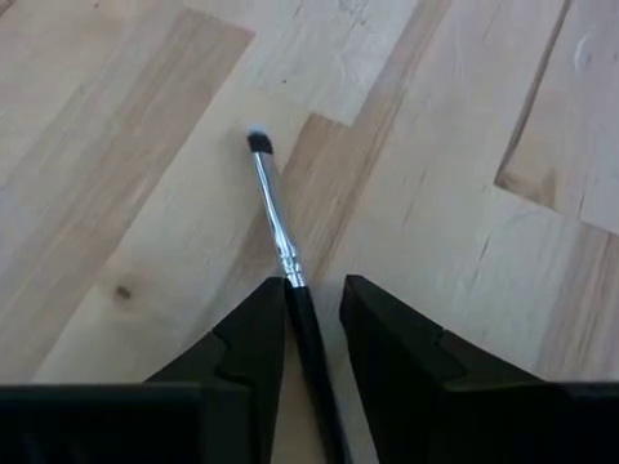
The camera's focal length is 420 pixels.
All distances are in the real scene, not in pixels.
direct distance point (x=384, y=428)–point (x=54, y=35): 15.7cm
point (x=261, y=308) or the thin paintbrush at (x=275, y=219) farther away: the thin paintbrush at (x=275, y=219)
point (x=54, y=35) depth from viewpoint: 13.7cm
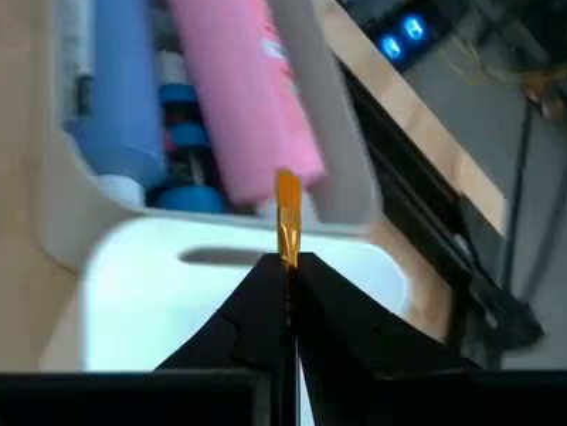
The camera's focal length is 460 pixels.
direct distance the white tray at (x=230, y=269)–point (x=430, y=311): 21.2cm
the pink bottle at (x=236, y=68) or the thin paintbrush at (x=285, y=219) farther away: the pink bottle
the bin at (x=335, y=162) depth from viewpoint: 22.9cm
